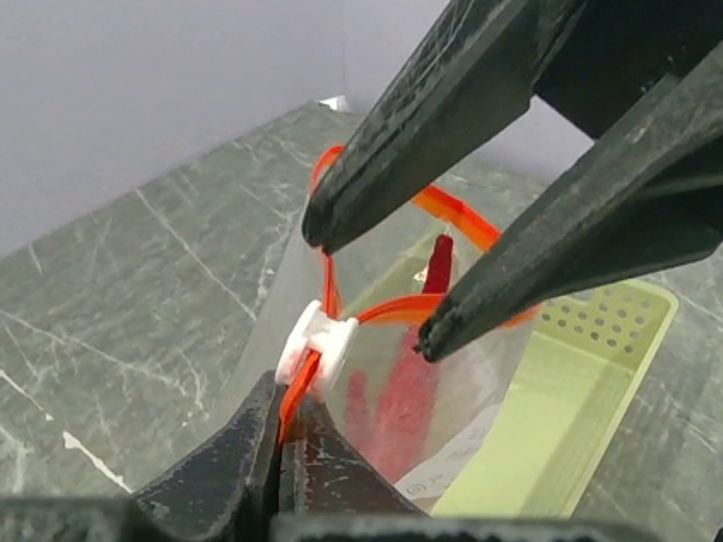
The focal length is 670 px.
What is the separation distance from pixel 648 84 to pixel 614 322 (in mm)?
452

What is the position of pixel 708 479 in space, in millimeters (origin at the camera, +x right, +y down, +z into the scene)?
(253, 153, 494)

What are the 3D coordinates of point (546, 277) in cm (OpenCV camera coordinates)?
(2.7, 0.1, 10.0)

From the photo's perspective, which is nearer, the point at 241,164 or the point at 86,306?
the point at 86,306

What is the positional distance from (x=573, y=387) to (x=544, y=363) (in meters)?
0.033

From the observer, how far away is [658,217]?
0.133 metres

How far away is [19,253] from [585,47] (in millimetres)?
712

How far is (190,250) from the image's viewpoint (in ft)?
2.373

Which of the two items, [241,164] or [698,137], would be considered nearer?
[698,137]

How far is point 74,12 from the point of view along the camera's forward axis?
0.676 meters

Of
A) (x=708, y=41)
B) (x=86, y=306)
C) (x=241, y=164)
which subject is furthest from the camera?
(x=241, y=164)

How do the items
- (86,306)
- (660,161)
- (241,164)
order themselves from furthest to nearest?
(241,164) > (86,306) > (660,161)

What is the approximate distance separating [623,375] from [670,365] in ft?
0.160

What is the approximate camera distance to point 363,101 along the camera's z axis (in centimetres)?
104.2

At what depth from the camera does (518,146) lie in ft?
2.928

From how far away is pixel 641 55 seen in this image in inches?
5.62

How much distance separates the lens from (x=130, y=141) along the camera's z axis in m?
0.796

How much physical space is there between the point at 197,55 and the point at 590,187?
2.634 ft

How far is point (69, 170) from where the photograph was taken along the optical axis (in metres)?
0.743

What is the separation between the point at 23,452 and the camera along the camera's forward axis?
0.507m

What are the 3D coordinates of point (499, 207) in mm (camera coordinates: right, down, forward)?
(159, -72, 791)

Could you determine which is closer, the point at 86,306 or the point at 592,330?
the point at 592,330
